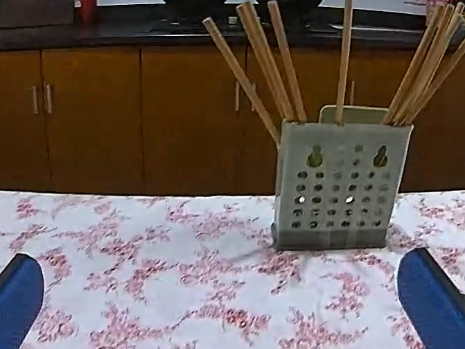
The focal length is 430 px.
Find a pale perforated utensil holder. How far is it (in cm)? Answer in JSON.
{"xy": [339, 177], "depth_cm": 41.4}
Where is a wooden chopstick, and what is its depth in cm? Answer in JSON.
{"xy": [301, 109], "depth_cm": 38.8}
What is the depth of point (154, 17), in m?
1.96
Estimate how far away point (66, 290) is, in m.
0.36
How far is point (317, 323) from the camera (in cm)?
32.7
